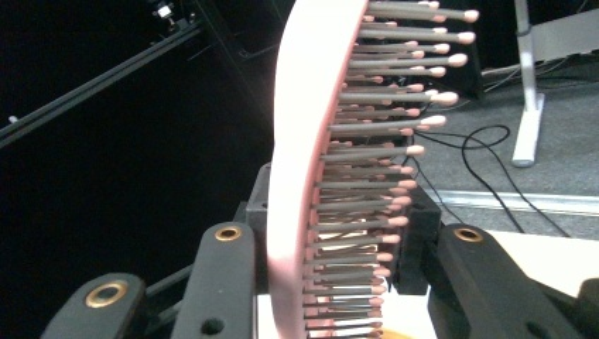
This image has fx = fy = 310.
Could you estimate how far the spot at (547,164) is from the camera?
1.118 meters.

Is the spot at (531,62) nearer to the camera than the spot at (476,315), or the other way round?
The spot at (476,315).

What distance separates the spot at (211,137) from the spot at (424,213)?
1.322 meters.

Give me the range from the camera to the spot at (92,122).
0.989 meters.

am i right that the spot at (424,213) is further from camera than the spot at (211,137)
Answer yes or no.
No.

What's the camera's distance to the spot at (93,136)?
0.997 meters.

Next, the distance between the spot at (92,122) and the spot at (531,62).
1.659 meters.

